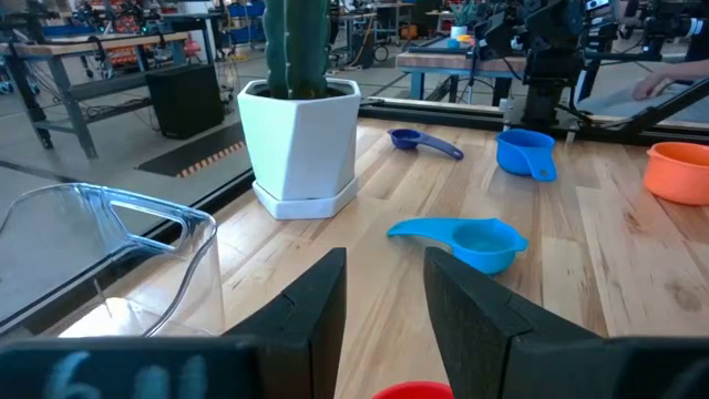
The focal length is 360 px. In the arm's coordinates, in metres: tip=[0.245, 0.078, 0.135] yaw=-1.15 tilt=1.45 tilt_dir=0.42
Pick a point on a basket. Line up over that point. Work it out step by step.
Basket: at (112, 249)
Where the gripper would land: below the picture
Gap right in the picture ≈ -0.210 m
Gap up in the picture ≈ 0.149 m
Picture right, in the arm's axes = (cos(yaw), sin(yaw)) = (cos(-1.15), sin(-1.15)) = (0.408, -0.913)
Picture up, in the arm's axes = (-sin(yaw), cos(yaw)) = (0.913, 0.408)
Move = gap right × picture right + gap up × picture up = -0.210 × (0.408, -0.913) + 0.149 × (0.913, 0.408) = (0.050, 0.253) m
New position = tip + move = (0.245, 0.078) + (0.050, 0.253) = (0.295, 0.331) m
Length of the move = √(0.050² + 0.253²) = 0.258 m
Lined up to begin with (within 0.02 m)? 0.258 ≥ 0.02, so no
